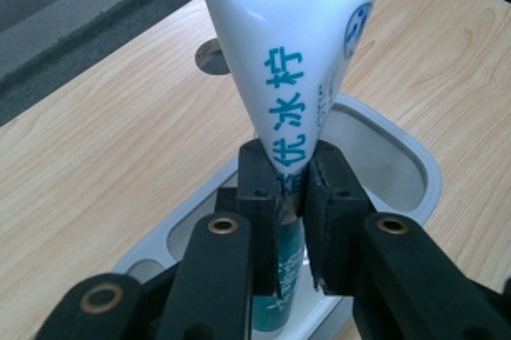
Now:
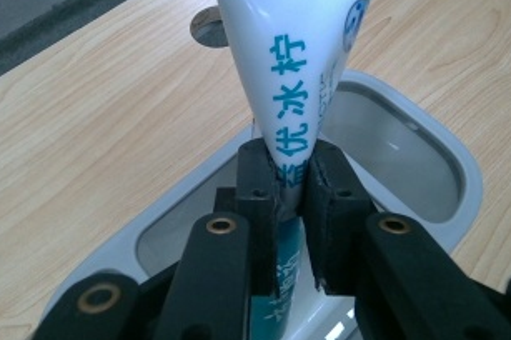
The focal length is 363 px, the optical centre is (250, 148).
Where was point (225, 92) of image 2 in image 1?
[229, 114]
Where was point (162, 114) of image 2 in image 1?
[174, 136]
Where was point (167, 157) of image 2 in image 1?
[180, 174]
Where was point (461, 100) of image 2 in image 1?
[440, 112]
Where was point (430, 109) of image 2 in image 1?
[411, 121]
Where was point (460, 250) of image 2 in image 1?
[445, 246]
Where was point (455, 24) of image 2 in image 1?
[432, 44]
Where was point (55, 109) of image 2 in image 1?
[79, 135]
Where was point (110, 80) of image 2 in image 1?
[126, 108]
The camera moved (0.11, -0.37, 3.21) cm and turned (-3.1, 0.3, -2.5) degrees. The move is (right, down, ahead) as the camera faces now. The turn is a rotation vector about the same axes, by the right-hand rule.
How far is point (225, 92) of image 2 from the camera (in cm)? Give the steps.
In image 1: (229, 114)
Lens distortion: small
Without the rotation = (229, 114) rotated by (3.1, -0.3, 2.5) degrees = (229, 93)
Shift in x = 229 - 225 = 4 px, too small to triangulate
Depth ≈ 28.1 cm
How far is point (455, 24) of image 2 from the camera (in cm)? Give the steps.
In image 1: (432, 44)
Lens distortion: small
Without the rotation = (432, 44) rotated by (3.1, -0.3, 2.5) degrees = (437, 31)
Shift in x = 437 - 455 = -18 px
Pixels from centre = 437 - 250 = 187 px
Depth = (focal length * move right - pixels from centre * move ahead) / shift = (363 * 0.11 - 187 * 3.21) / (-18) = (39.93 - 600.27) / (-18) = -560.34 / (-18) = 31.1 cm
